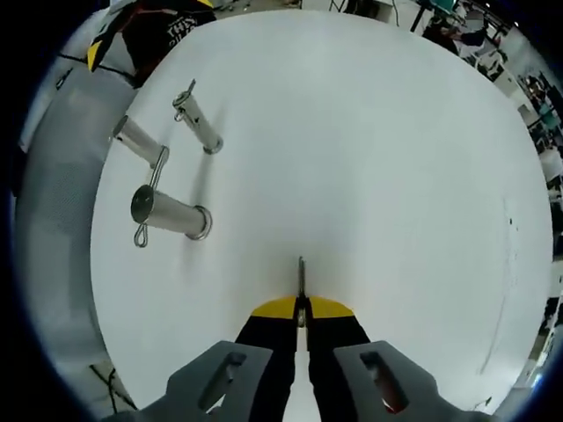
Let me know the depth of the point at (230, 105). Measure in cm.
That's 15.4 centimetres.
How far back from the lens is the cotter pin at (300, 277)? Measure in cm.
It's 12.3 centimetres away.
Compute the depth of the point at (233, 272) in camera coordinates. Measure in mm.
Estimated at 124 millimetres.
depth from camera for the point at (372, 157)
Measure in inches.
Depth: 5.5 inches.
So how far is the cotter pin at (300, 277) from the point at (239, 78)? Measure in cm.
About 21.2 centimetres.
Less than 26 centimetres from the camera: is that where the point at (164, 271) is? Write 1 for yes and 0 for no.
1
